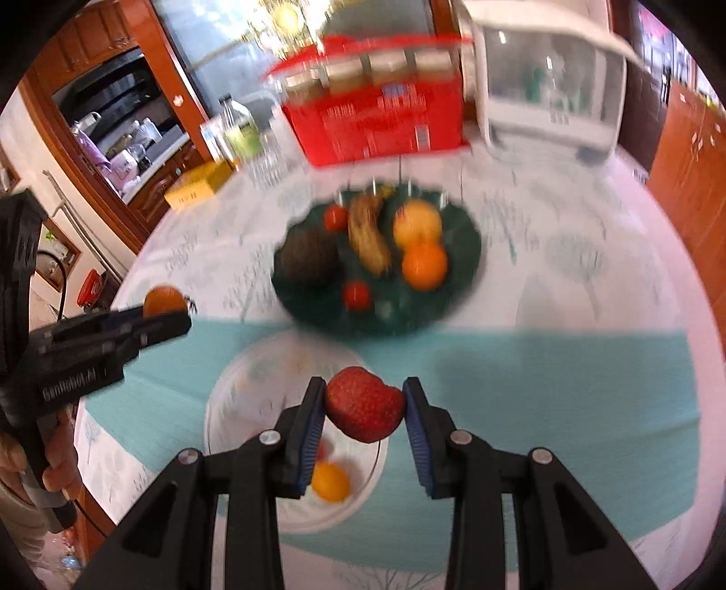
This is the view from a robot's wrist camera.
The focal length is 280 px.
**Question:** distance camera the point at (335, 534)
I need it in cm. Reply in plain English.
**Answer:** Somewhere near 18.1 cm.

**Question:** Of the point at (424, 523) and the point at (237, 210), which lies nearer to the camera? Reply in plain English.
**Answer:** the point at (424, 523)

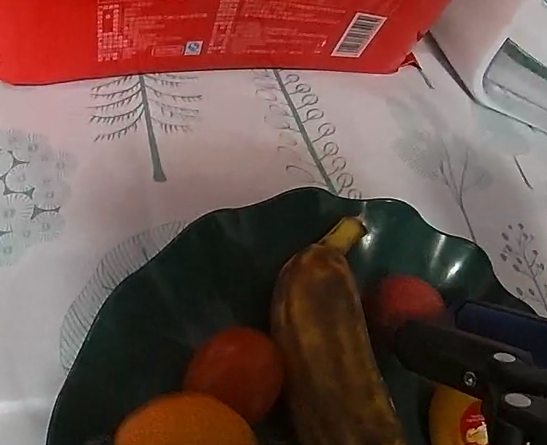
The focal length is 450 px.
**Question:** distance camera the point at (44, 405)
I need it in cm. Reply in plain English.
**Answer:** Somewhere near 14.1 cm.

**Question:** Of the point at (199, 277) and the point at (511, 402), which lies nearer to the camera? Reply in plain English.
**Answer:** the point at (511, 402)

